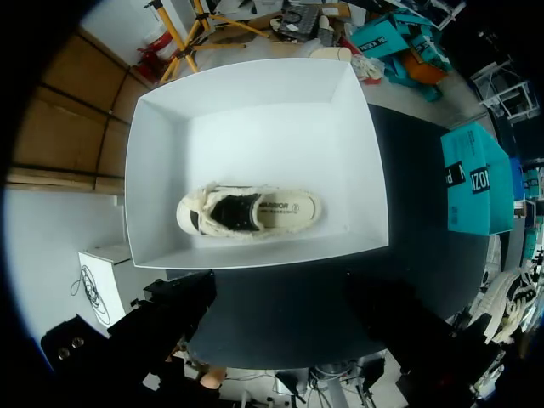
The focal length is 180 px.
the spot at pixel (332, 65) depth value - 21.3cm
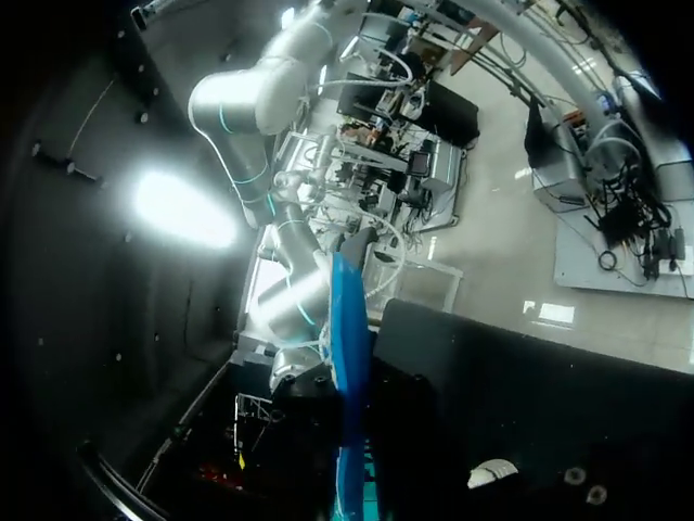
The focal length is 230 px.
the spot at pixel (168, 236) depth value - 216.2cm
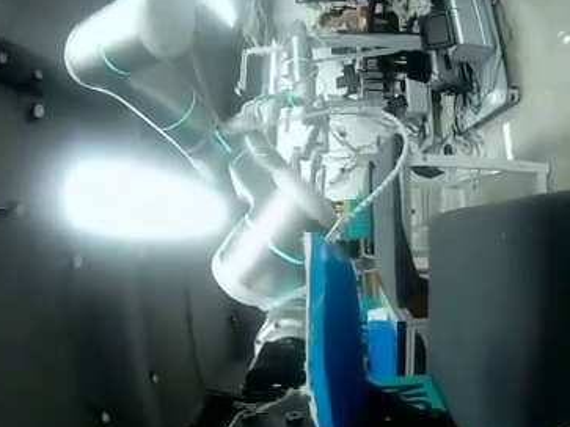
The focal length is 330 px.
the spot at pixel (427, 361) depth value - 63.7cm
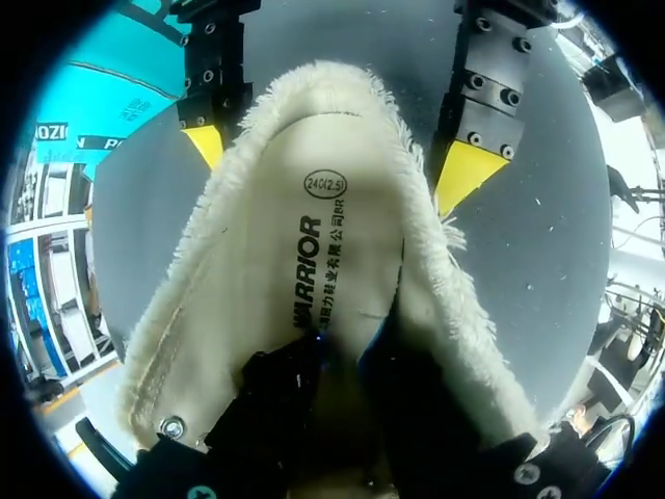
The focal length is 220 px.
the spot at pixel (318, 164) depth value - 9.0cm
